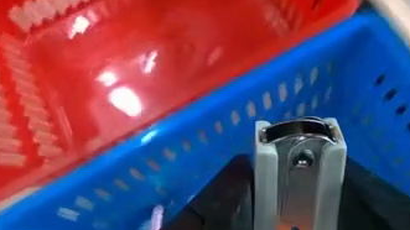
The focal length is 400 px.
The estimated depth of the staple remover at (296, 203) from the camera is 8.9 cm.
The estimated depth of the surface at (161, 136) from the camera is 13.7 cm.
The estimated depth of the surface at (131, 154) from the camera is 13.8 cm.
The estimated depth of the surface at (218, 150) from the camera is 16.2 cm.
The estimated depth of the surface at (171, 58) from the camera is 20.8 cm.
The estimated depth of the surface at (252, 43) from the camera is 20.2 cm.
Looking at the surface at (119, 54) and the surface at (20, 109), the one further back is the surface at (119, 54).
